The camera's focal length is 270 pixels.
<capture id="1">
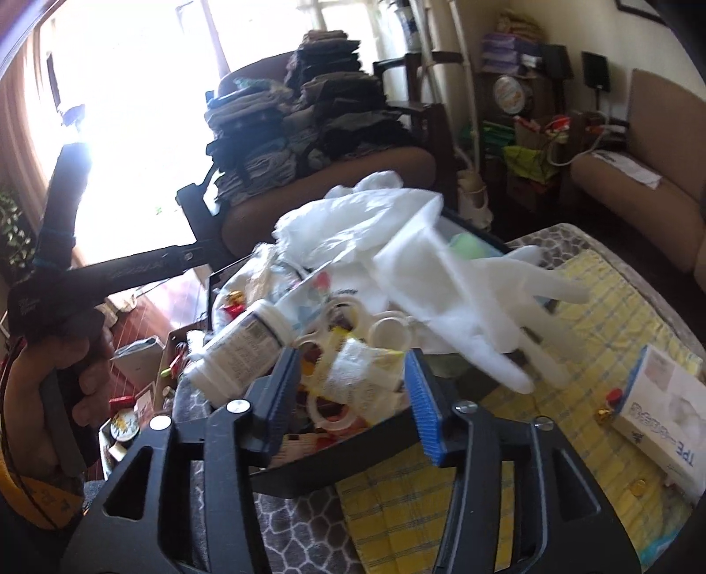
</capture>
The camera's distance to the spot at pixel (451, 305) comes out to nineteen centimetres.
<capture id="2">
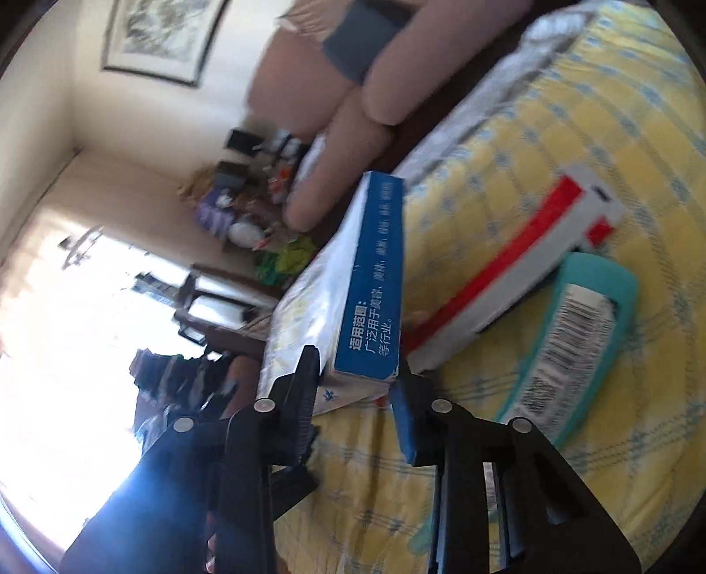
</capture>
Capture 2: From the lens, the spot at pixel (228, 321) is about one hundred sixty-six centimetres away.
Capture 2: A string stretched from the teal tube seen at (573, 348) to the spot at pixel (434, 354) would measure eight centimetres.
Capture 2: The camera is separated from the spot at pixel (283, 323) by fifty-five centimetres.
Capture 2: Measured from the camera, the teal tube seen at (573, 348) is seven centimetres away.
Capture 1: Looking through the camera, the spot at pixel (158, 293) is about one hundred forty-seven centimetres away.
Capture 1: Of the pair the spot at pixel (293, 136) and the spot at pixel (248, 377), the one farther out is the spot at pixel (293, 136).
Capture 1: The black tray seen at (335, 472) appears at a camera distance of nineteen centimetres.
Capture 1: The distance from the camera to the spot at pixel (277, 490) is eighteen centimetres.
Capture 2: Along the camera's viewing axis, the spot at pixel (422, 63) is fifty-one centimetres out.
